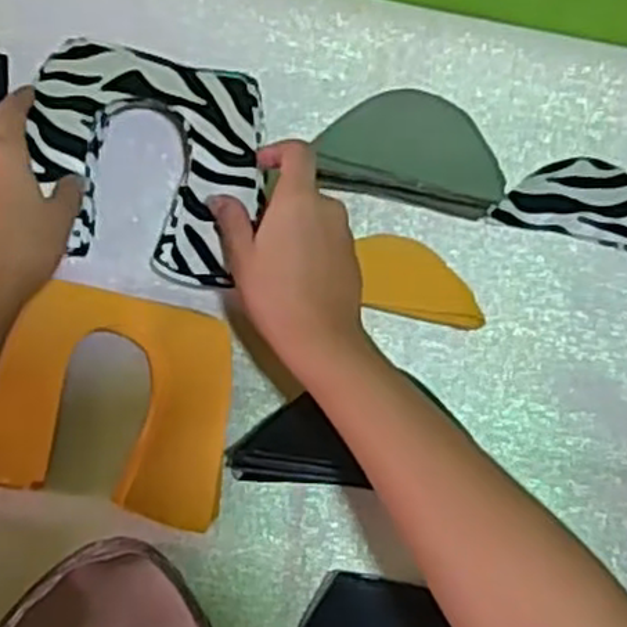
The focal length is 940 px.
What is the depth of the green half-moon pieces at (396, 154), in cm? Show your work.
Opposite edges: (312, 141), (506, 184)
Actual size ≈ 12.0 cm
Size in the image = sqrt((506 - 312)^2 + (184 - 141)^2) = 199 px
Distance from the camera = focal length * actual size / size in the image = 940 * 12.0 / 199 = 56.7 cm
